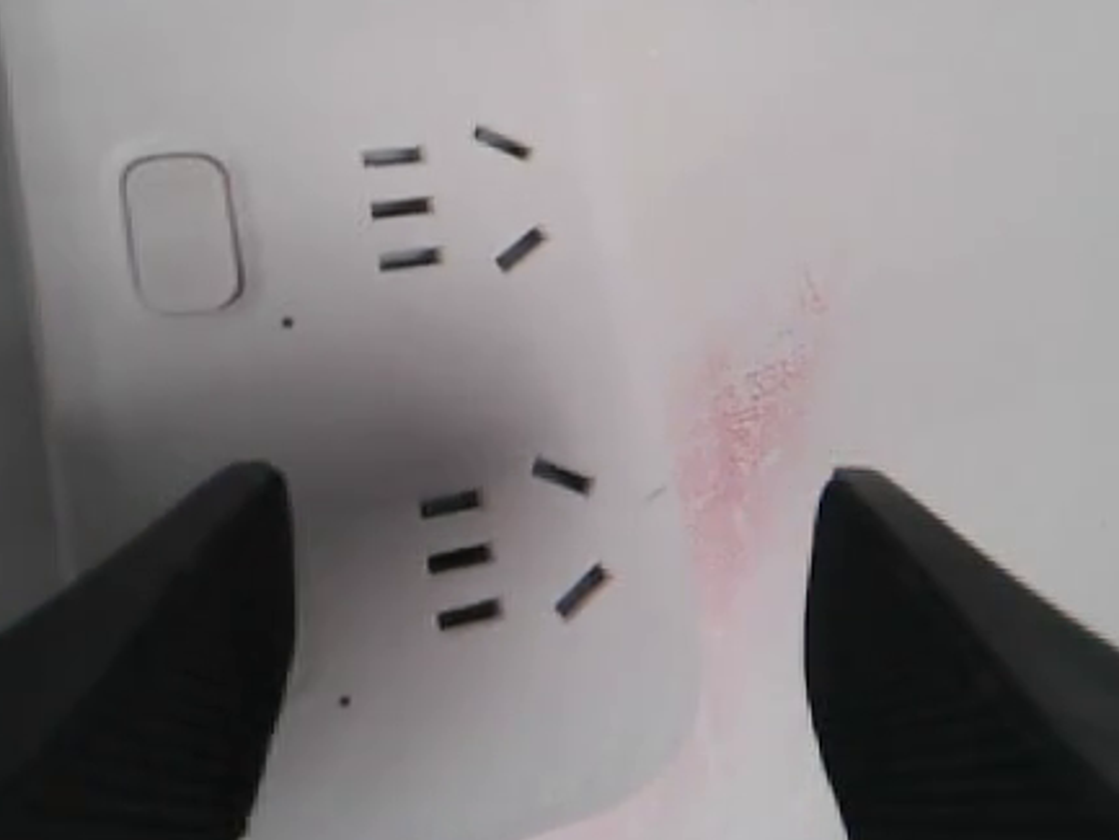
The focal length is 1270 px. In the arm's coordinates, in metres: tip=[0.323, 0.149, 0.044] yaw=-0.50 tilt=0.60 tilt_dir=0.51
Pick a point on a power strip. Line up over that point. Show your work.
Power strip: at (357, 350)
Spot straight below the gripper: (457, 585)
Offset right in the image ≈ -0.012 m
Offset up in the image ≈ 0.026 m
Image right, in the arm's axes = (cos(yaw), sin(yaw)) = (cos(-0.50), sin(-0.50)) = (0.878, -0.479)
Image up, in the arm's axes = (-sin(yaw), cos(yaw)) = (0.479, 0.878)
Move = offset right × image right + offset up × image up = -0.012 × (0.878, -0.479) + 0.026 × (0.479, 0.878) = (0.002, 0.029) m
Goal = tip + move = (0.323, 0.149) + (0.002, 0.029) = (0.325, 0.178) m
Distance to move = √(0.002² + 0.029²) = 0.029 m
Already lined up (within 0.02 m)? 0.029 ≥ 0.02, so no
